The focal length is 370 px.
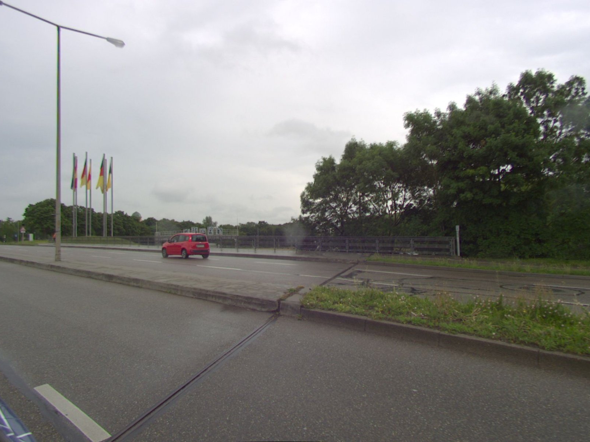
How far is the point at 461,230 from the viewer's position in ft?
68.9

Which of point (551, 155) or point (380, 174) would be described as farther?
point (380, 174)

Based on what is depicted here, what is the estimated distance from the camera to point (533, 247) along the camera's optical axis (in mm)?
19013

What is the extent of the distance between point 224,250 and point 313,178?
11633mm

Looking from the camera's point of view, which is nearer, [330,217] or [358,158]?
[358,158]

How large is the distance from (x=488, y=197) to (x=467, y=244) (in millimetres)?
3568

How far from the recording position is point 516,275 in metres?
14.8

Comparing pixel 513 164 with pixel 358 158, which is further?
pixel 358 158

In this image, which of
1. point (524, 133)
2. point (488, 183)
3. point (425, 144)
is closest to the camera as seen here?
point (524, 133)

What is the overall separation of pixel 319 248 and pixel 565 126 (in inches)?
640

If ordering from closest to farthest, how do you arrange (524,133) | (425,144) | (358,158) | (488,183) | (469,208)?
(524,133), (488,183), (425,144), (358,158), (469,208)

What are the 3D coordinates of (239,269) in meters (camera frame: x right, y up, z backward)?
(-2.29, -1.95, -15.18)

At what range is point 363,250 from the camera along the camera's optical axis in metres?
26.8

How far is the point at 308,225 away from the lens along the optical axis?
28.7m

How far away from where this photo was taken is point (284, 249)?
28.3m

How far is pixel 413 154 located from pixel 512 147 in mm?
5220

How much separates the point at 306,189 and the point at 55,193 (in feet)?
59.2

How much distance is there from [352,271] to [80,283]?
9.30m

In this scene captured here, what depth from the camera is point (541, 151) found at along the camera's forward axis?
1710 cm

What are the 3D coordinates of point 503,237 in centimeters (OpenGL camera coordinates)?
(1089, -83, -1950)

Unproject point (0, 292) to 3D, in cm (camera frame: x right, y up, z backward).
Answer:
(-748, -176, -918)

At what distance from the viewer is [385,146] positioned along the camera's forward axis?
23.8 metres

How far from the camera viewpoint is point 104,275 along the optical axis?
1072cm
